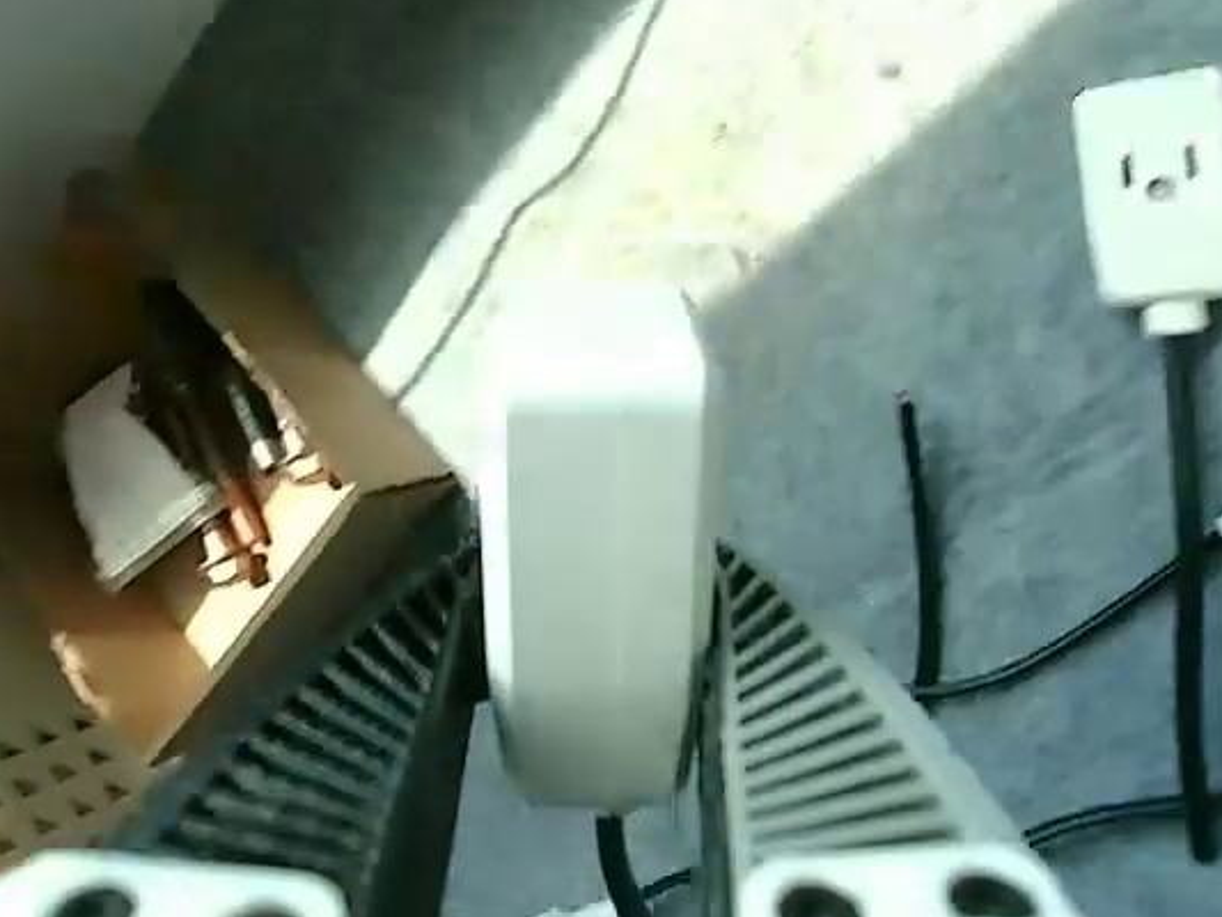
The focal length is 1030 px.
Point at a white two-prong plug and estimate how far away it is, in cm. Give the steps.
Location: (1163, 175)
Opposite edges: (1149, 79), (1183, 334)
Size in the image = √((1183 - 1149)² + (334 - 79)²) = 257 px
Physical size ≈ 5.5 cm
Distance from the camera = focal length · physical size / size in the image = 1030 · 5.5 / 257 = 22.0 cm
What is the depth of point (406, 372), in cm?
35.2
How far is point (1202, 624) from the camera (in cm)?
23.6
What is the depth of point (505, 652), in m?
0.107
